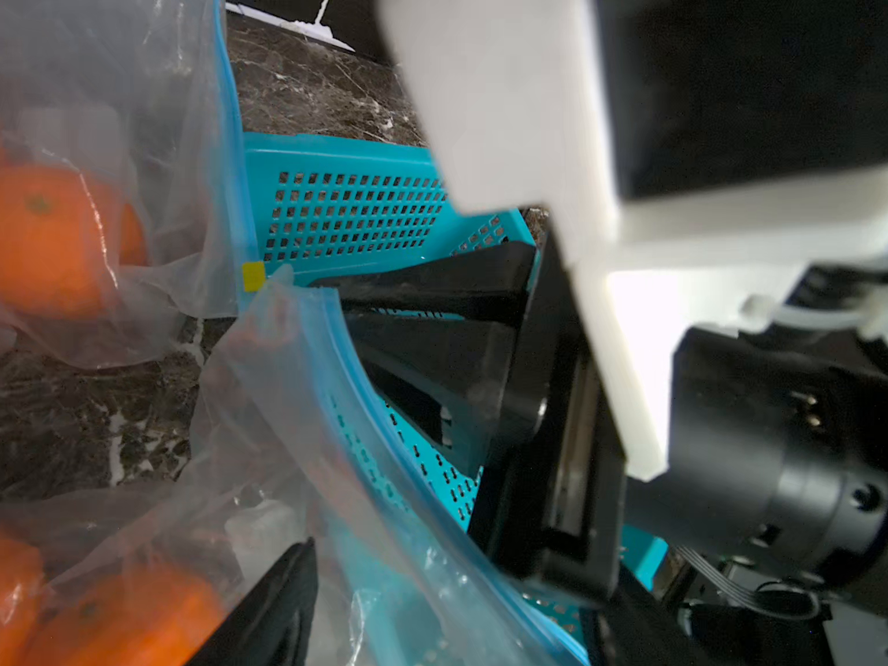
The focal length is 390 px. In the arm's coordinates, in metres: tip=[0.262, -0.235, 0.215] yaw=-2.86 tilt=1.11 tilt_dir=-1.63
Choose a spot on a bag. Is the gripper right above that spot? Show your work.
Bag: at (69, 196)
Going straight down, the gripper lands at: (439, 556)
Error right in the image: about -0.138 m
Error up in the image: about 0.151 m
Image right, in the arm's axes = (cos(yaw), sin(yaw)) = (cos(-2.86), sin(-2.86)) = (-0.961, -0.278)
Image up, in the arm's axes = (-sin(yaw), cos(yaw)) = (0.278, -0.961)
Move = error right * image right + error up * image up = -0.138 * (-0.961, -0.278) + 0.151 * (0.278, -0.961) = (0.175, -0.107) m
Goal = tip + move = (0.262, -0.235) + (0.175, -0.107) = (0.437, -0.342) m
Length of the move = sqrt(0.175^2 + (-0.107)^2) = 0.205 m
Lined up (within 0.02 m)? 0.205 >= 0.02, so no
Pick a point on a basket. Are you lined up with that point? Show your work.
Basket: at (354, 210)
Going straight down, the gripper lands at: (439, 556)
Error right in the image: about 0.008 m (measured in the arm's xy plane; from this camera angle, the point appears left of the landing spot)
Error up in the image: about 0.238 m
Image right, in the arm's axes = (cos(yaw), sin(yaw)) = (cos(-2.86), sin(-2.86)) = (-0.961, -0.278)
Image up, in the arm's axes = (-sin(yaw), cos(yaw)) = (0.278, -0.961)
Move = error right * image right + error up * image up = 0.008 * (-0.961, -0.278) + 0.238 * (0.278, -0.961) = (0.058, -0.231) m
Goal = tip + move = (0.262, -0.235) + (0.058, -0.231) = (0.320, -0.466) m
Length of the move = sqrt(0.058^2 + (-0.231)^2) = 0.238 m
Lined up (within 0.02 m)? 0.238 >= 0.02, so no
